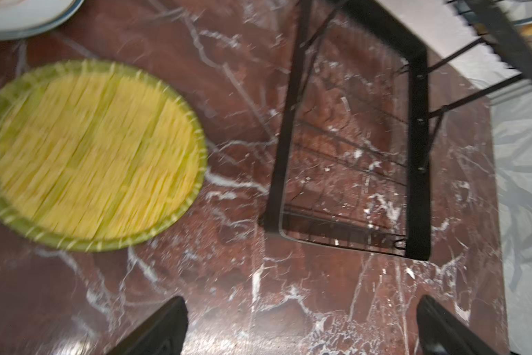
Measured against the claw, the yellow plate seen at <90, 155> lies left.
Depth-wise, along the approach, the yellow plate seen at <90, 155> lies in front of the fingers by 16 centimetres.
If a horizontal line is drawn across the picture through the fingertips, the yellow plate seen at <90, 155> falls above it.
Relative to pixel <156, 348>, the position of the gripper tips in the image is higher.
